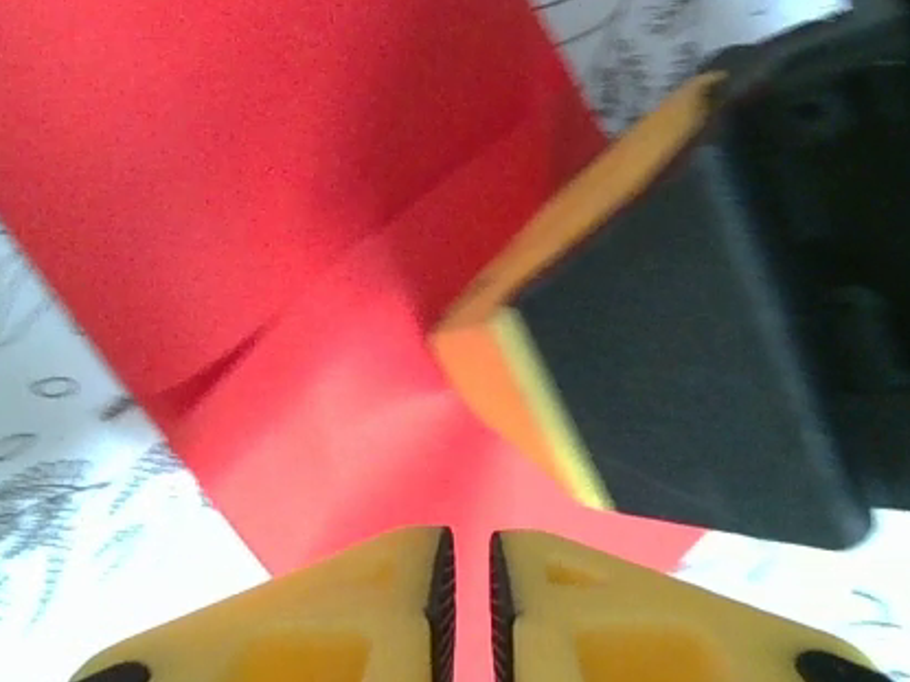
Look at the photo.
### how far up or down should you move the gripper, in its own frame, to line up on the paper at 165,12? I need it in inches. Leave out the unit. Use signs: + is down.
-1.9

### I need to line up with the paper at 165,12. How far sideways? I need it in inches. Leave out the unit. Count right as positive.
-1.9

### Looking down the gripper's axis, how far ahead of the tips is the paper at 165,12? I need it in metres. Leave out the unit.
0.068

